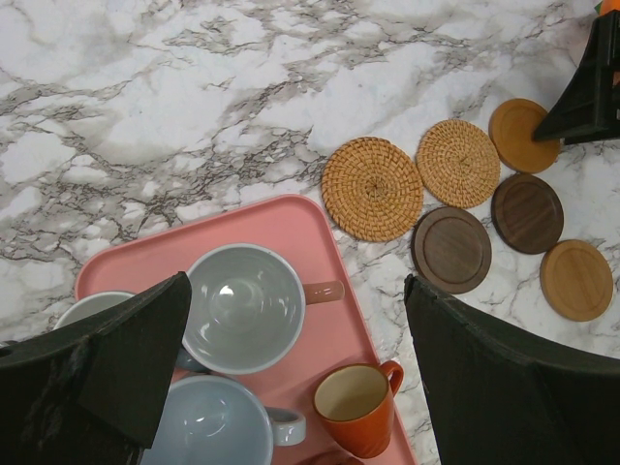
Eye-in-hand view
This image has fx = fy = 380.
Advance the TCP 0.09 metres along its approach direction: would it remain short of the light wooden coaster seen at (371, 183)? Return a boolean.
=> True
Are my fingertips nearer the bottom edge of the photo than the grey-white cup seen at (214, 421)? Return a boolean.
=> False.
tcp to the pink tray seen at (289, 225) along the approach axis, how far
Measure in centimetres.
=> 15.6 centimetres.
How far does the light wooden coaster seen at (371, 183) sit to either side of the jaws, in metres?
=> Right: 0.065 metres.
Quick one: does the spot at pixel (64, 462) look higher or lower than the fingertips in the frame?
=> Lower.
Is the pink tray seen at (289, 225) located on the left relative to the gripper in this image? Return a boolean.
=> True
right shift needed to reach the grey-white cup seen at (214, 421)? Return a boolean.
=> False
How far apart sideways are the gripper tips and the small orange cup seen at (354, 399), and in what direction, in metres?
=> Right: 0.041 metres.
